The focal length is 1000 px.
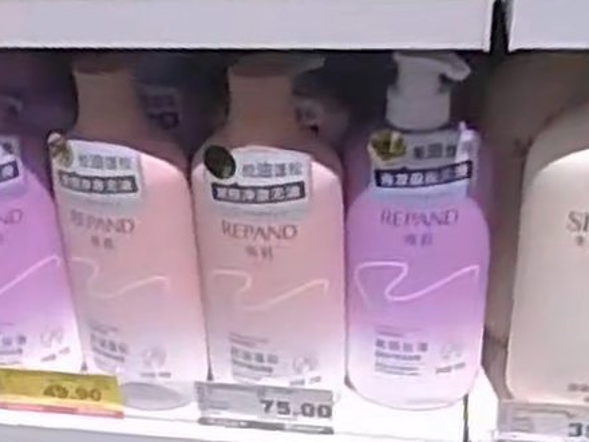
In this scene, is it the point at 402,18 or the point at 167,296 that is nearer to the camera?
the point at 402,18

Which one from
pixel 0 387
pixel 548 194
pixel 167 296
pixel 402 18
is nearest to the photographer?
pixel 402 18

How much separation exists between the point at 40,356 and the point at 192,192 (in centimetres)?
18.1

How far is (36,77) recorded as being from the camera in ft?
2.01

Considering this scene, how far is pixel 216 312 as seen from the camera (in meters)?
0.61

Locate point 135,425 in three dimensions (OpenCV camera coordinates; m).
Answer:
(-0.107, 0.137, 0.665)

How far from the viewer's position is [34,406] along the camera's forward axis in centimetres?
67.2

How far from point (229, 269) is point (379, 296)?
94mm

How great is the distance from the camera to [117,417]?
66.6cm

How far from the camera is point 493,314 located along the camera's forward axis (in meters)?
0.69

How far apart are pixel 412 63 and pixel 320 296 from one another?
0.15 metres

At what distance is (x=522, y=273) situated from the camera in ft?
1.91

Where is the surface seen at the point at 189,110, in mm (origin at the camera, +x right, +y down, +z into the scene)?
(-69, -73, 655)

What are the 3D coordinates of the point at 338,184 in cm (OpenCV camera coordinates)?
(2.5, -2.1, 57.7)

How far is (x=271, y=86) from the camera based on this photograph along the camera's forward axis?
0.58 metres

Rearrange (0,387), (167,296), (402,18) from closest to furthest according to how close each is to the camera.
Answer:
(402,18) → (167,296) → (0,387)

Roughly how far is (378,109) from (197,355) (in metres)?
0.19

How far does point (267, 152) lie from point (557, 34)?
0.17m

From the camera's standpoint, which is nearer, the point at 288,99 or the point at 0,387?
the point at 288,99

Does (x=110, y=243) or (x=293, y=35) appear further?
(x=110, y=243)

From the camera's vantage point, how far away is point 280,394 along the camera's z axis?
63.7 cm

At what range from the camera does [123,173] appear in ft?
1.87

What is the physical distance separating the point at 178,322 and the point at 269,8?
22.2 centimetres
